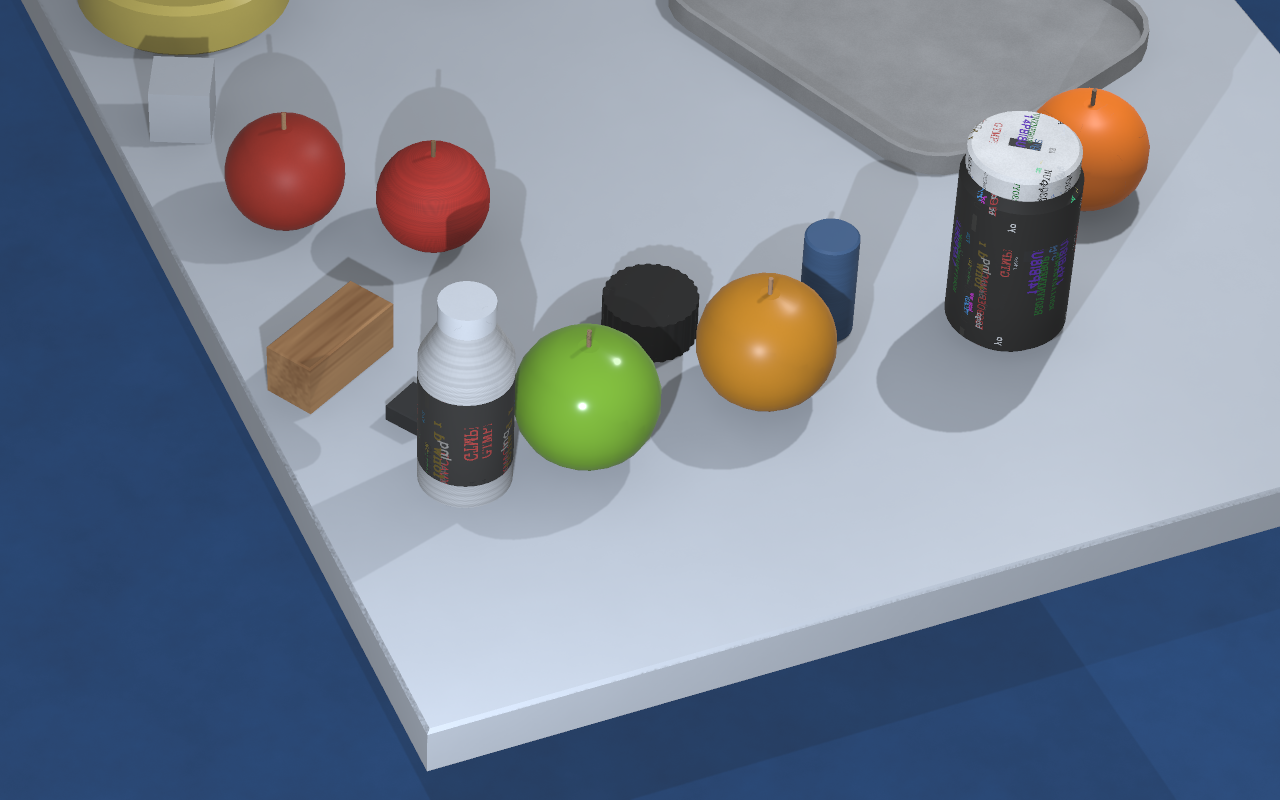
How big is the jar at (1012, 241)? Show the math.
Actual span ≈ 13.1 cm
Opposite edges: (998, 350), (1030, 112)
Span in the image = √((1030 - 998)² + (350 - 112)²) = 240 px
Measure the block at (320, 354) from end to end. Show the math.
Actual span ≈ 7.7 cm
Opposite edges: (273, 393), (386, 301)
Span in the image = √((386 - 273)² + (393 - 301)²) = 146 px
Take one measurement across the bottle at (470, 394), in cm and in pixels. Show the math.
Actual span ≈ 4.9 cm
Opposite edges: (417, 394), (514, 394)
Span in the image = 514 - 417 = 97 px
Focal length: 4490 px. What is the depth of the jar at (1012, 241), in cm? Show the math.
Depth = focal length × actual span / span in the image = 4490 × 13.1 / 240 = 245.1 cm
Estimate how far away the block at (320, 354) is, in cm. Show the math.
Depth = focal length × actual span / span in the image = 4490 × 7.7 / 146 = 236.8 cm
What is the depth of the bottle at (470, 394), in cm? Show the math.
Depth = focal length × actual span / span in the image = 4490 × 4.9 / 97 = 226.8 cm
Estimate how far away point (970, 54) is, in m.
2.583
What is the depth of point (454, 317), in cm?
222.4
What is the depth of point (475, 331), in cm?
222.8
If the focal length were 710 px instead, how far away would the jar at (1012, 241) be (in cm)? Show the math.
Depth = focal length × actual span / span in the image = 710 × 13.1 / 240 = 38.8 cm
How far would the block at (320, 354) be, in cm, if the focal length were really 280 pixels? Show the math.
Depth = focal length × actual span / span in the image = 280 × 7.7 / 146 = 14.8 cm
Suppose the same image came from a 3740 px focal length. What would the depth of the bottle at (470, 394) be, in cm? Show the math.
Depth = focal length × actual span / span in the image = 3740 × 4.9 / 97 = 188.9 cm
